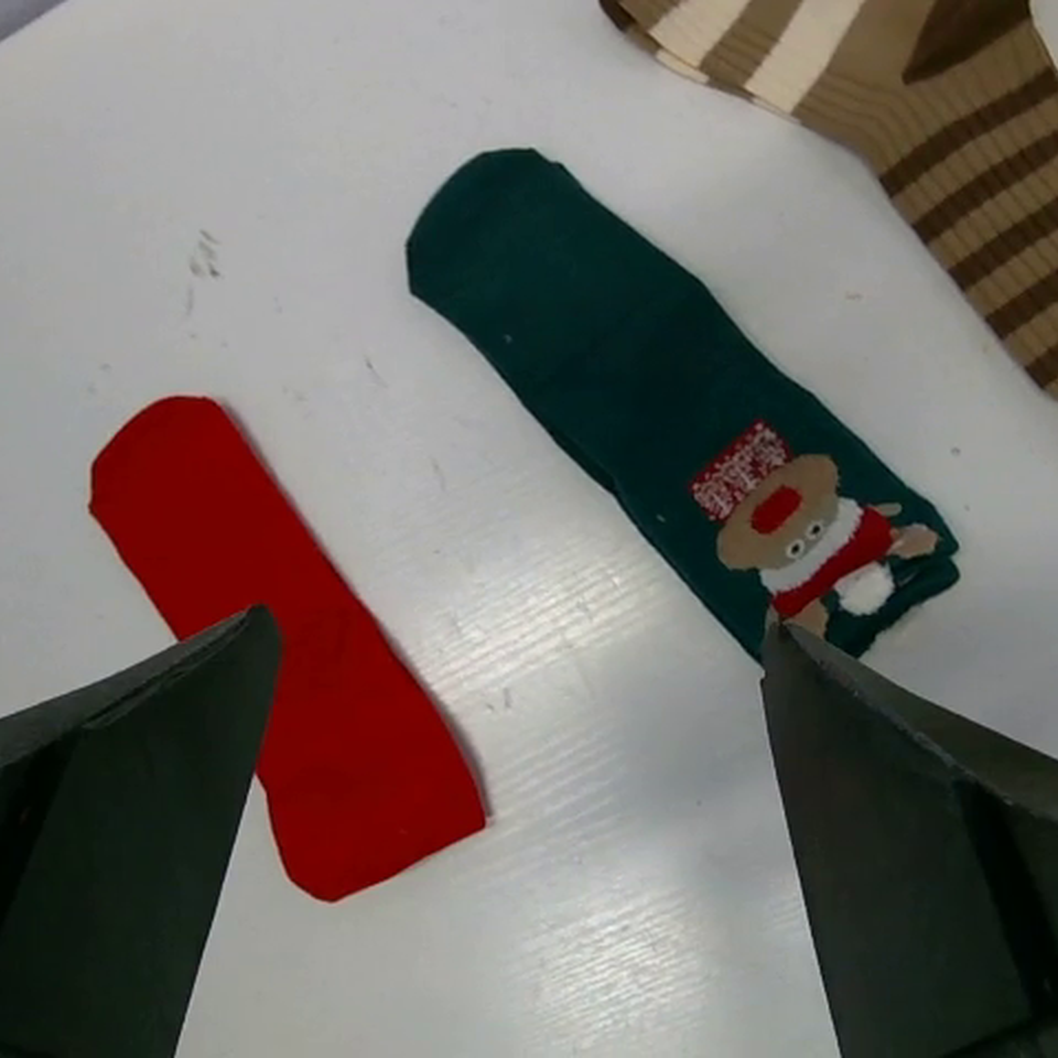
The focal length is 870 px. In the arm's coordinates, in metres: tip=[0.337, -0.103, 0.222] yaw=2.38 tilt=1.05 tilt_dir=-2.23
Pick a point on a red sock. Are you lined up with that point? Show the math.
Red sock: at (362, 770)
Spot straight below the gripper: (632, 657)
Error right in the image ≈ -0.110 m
Error up in the image ≈ -0.047 m
Image right, in the arm's axes = (cos(yaw), sin(yaw)) = (cos(2.38), sin(2.38)) = (-0.724, 0.690)
Image up, in the arm's axes = (-sin(yaw), cos(yaw)) = (-0.690, -0.724)
Move = error right · image right + error up · image up = -0.110 · (-0.724, 0.690) + (-0.047) · (-0.690, -0.724) = (0.112, -0.042) m
New position = tip + move = (0.337, -0.103) + (0.112, -0.042) = (0.449, -0.145) m
Distance to move = √(0.112² + (-0.042)²) = 0.120 m
Lined up (within 0.02 m)? 0.120 ≥ 0.02, so no
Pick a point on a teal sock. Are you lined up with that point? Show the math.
Teal sock: at (768, 505)
Spot straight below the gripper: (632, 657)
Error right in the image ≈ 0.055 m
Error up in the image ≈ 0.060 m
Image right, in the arm's axes = (cos(yaw), sin(yaw)) = (cos(2.38), sin(2.38)) = (-0.724, 0.690)
Image up, in the arm's axes = (-sin(yaw), cos(yaw)) = (-0.690, -0.724)
Move = error right · image right + error up · image up = 0.055 · (-0.724, 0.690) + 0.060 · (-0.690, -0.724) = (-0.081, -0.005) m
New position = tip + move = (0.337, -0.103) + (-0.081, -0.005) = (0.256, -0.108) m
Distance to move = √((-0.081)² + (-0.005)²) = 0.081 m
Lined up (within 0.02 m)? 0.081 ≥ 0.02, so no
